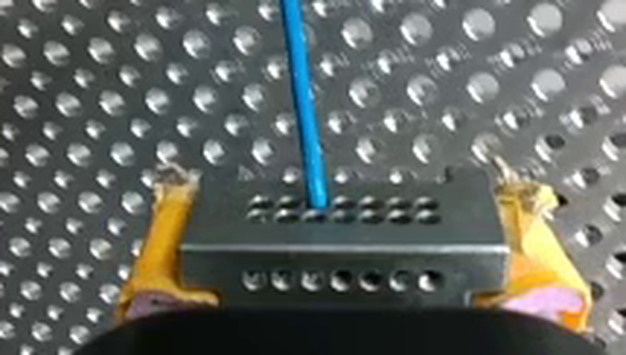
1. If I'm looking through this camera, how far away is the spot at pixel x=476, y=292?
11.1cm.
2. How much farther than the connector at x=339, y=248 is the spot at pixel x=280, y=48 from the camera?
19.1cm.
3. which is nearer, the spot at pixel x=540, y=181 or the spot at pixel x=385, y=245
The spot at pixel x=385, y=245.
